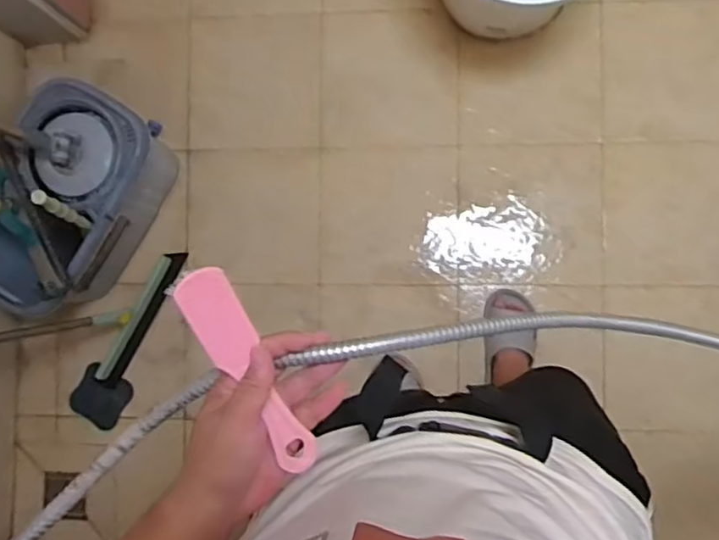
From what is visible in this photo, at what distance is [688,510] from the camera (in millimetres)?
1272

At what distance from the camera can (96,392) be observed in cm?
144.8

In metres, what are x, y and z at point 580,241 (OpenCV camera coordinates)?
(0.450, -0.059, 1.343)

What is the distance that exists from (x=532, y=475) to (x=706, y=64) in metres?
1.170

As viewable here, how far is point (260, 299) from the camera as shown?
4.513 ft

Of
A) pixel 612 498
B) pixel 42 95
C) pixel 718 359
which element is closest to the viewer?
pixel 612 498

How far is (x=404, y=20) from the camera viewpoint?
1.368 m

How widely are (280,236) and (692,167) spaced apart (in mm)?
847

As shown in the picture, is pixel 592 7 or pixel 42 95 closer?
pixel 42 95

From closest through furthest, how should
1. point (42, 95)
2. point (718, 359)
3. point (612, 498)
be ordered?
point (612, 498) < point (42, 95) < point (718, 359)

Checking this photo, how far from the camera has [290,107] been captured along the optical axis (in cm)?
141.1

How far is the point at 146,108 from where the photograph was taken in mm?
1417

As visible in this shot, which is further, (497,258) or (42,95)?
(497,258)

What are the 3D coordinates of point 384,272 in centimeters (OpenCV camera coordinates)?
(5.3, 0.5, 138.2)

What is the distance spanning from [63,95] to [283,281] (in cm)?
53.8

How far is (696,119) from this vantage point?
52.22 inches

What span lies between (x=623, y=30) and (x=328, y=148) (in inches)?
25.38

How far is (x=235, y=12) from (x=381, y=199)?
515 millimetres

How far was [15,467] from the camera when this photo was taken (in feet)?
4.897

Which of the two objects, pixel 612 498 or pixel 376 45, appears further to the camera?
pixel 376 45

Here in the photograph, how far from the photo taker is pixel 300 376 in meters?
0.481

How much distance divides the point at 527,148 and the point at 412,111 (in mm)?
249

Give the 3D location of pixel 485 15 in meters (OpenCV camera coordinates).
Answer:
(0.243, -0.488, 1.270)
